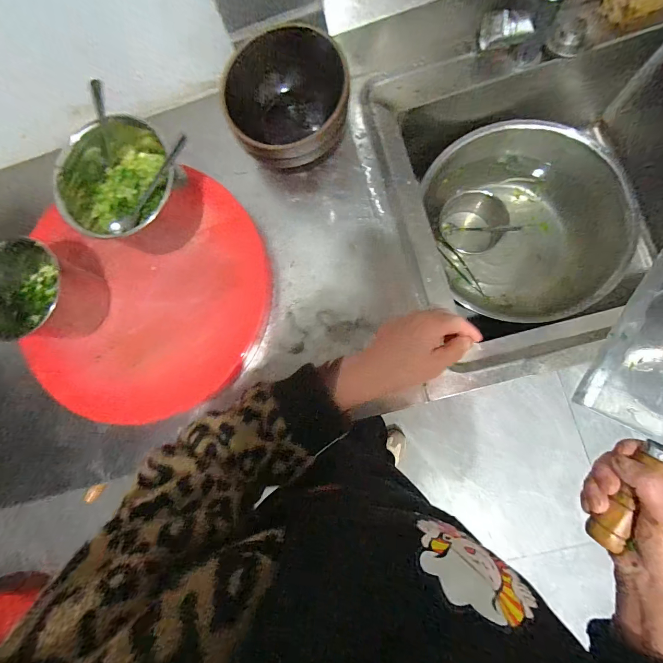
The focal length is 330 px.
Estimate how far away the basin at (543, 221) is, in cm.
66.7
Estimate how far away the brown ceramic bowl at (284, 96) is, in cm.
48.8
